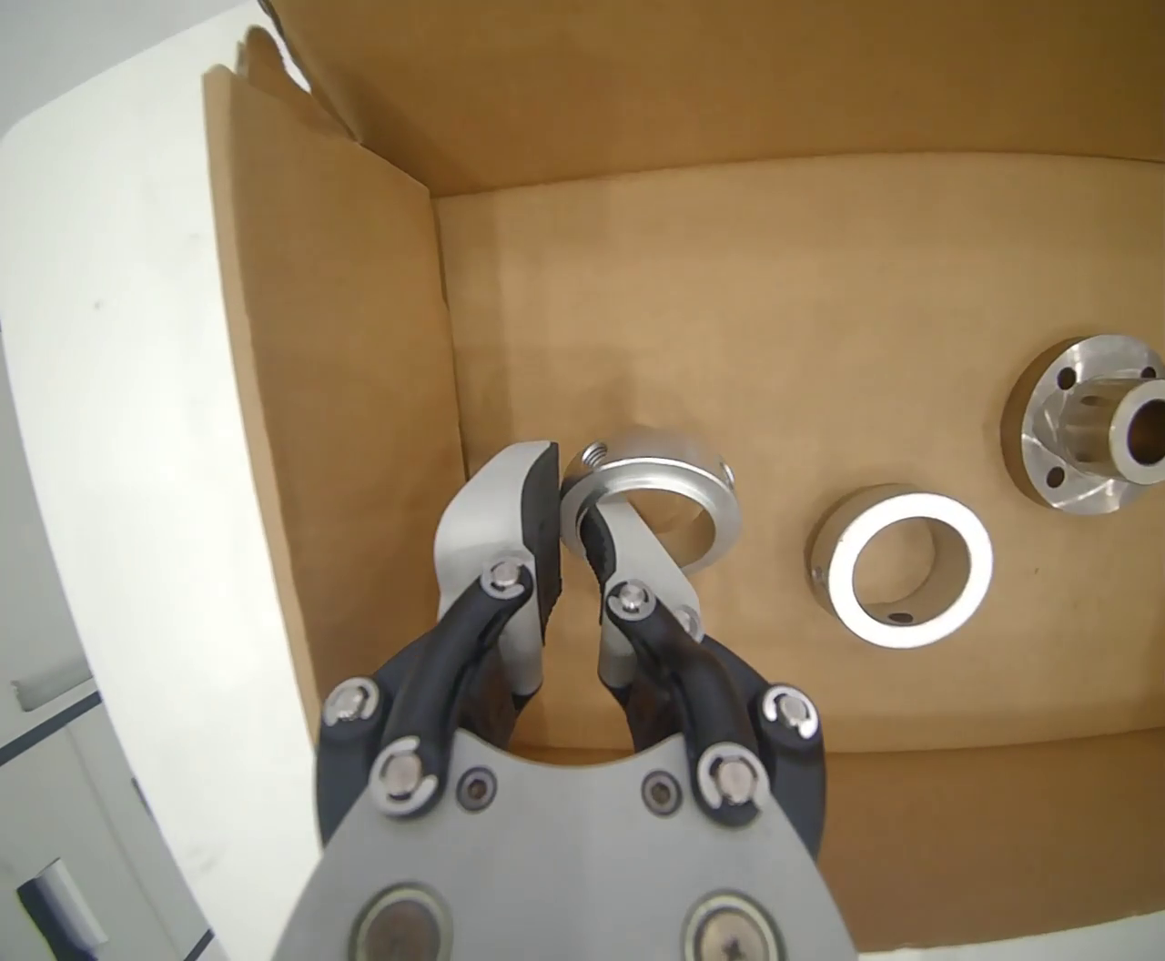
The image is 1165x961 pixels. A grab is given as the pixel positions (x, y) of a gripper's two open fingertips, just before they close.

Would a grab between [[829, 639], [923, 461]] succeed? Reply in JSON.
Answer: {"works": true}

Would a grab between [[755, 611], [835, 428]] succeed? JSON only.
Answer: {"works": false, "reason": "slips"}

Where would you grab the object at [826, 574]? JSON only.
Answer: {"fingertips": [[822, 644], [960, 466]]}

